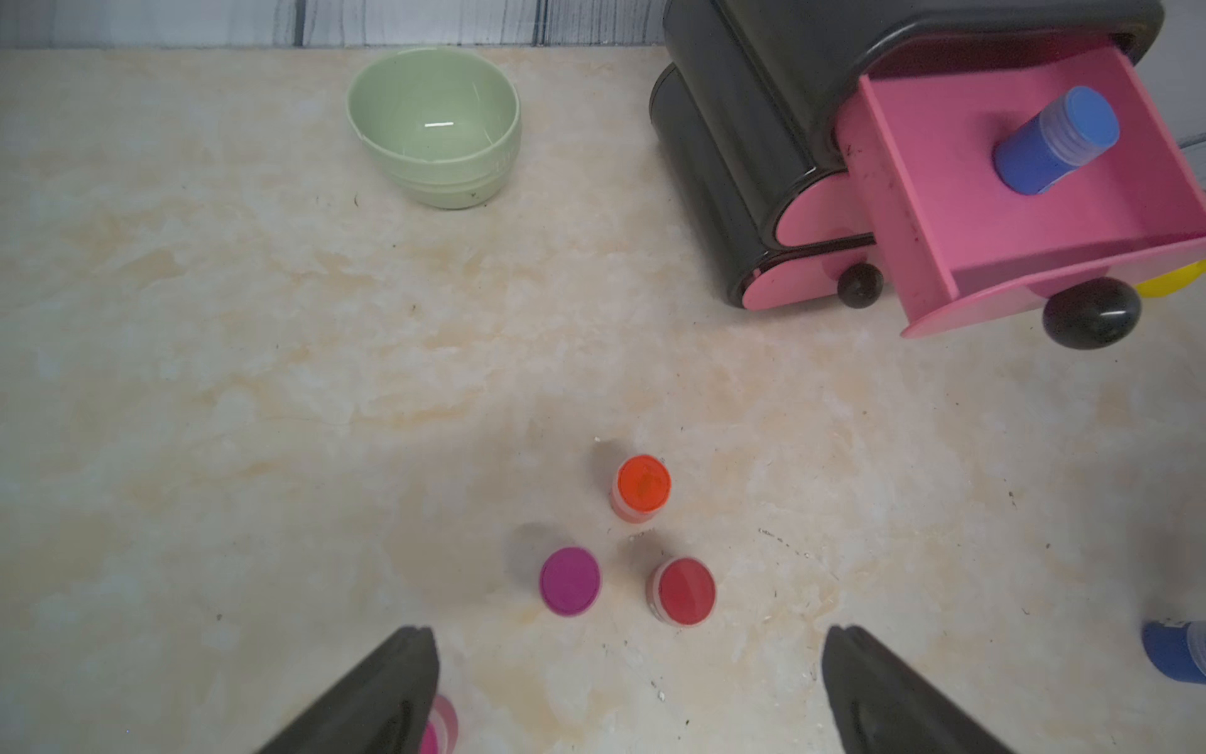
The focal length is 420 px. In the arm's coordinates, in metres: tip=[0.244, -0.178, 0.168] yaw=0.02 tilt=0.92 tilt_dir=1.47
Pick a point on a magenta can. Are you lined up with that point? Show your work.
Magenta can: pixel (568, 580)
Where the gripper would land, going straight down: (573, 619)
Gap right in the image ~ -0.005 m
Gap up in the image ~ 0.016 m
Image right, in the arm's axes = (cos(yaw), sin(yaw)) = (cos(0.02), sin(0.02)) = (1.000, 0.020)
Image up, in the arm's axes = (-sin(yaw), cos(yaw)) = (-0.020, 1.000)
Move = gap right * image right + gap up * image up = -0.005 * (1.000, 0.020) + 0.016 * (-0.020, 1.000) = (-0.005, 0.016) m
New position = tip + move = (0.244, -0.178) + (-0.005, 0.016) = (0.239, -0.162) m
Length of the move = sqrt((-0.005)**2 + 0.016**2) = 0.017 m
Lined up (within 0.02 m)? 0.017 < 0.02, so yes
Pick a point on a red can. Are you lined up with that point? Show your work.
Red can: pixel (681, 590)
Where the gripper would land, going straight down: (573, 619)
Gap right in the image ~ 0.052 m
Gap up in the image ~ 0.013 m
Image right, in the arm's axes = (cos(yaw), sin(yaw)) = (cos(0.02), sin(0.02)) = (1.000, 0.020)
Image up, in the arm's axes = (-sin(yaw), cos(yaw)) = (-0.020, 1.000)
Move = gap right * image right + gap up * image up = 0.052 * (1.000, 0.020) + 0.013 * (-0.020, 1.000) = (0.052, 0.014) m
New position = tip + move = (0.244, -0.178) + (0.052, 0.014) = (0.296, -0.164) m
Length of the move = sqrt(0.052**2 + 0.014**2) = 0.054 m
Lined up (within 0.02 m)? 0.054 >= 0.02, so no
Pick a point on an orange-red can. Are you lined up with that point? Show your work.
Orange-red can: pixel (643, 487)
Where the gripper would land, going straight down: (573, 619)
Gap right in the image ~ 0.035 m
Gap up in the image ~ 0.061 m
Image right, in the arm's axes = (cos(yaw), sin(yaw)) = (cos(0.02), sin(0.02)) = (1.000, 0.020)
Image up, in the arm's axes = (-sin(yaw), cos(yaw)) = (-0.020, 1.000)
Move = gap right * image right + gap up * image up = 0.035 * (1.000, 0.020) + 0.061 * (-0.020, 1.000) = (0.034, 0.062) m
New position = tip + move = (0.244, -0.178) + (0.034, 0.062) = (0.278, -0.116) m
Length of the move = sqrt(0.034**2 + 0.062**2) = 0.071 m
Lined up (within 0.02 m)? 0.071 >= 0.02, so no
